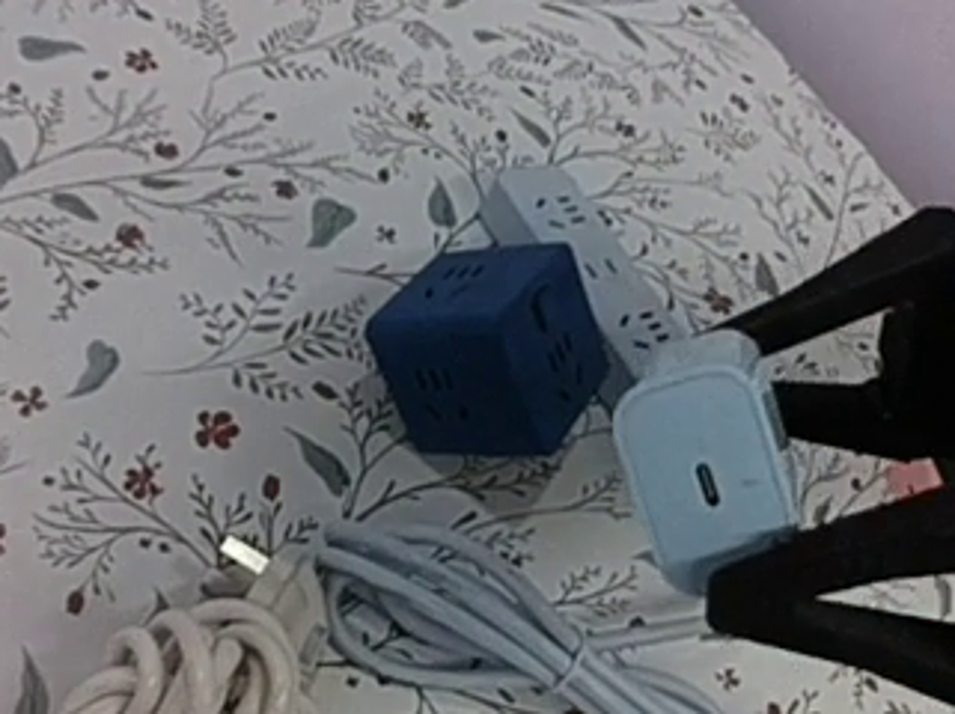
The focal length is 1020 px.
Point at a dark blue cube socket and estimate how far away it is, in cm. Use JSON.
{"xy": [492, 355], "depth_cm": 33.8}
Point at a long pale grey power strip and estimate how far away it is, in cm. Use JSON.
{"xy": [531, 206], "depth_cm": 45.8}
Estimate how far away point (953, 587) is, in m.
0.490
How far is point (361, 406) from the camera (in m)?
0.384
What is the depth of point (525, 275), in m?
0.353
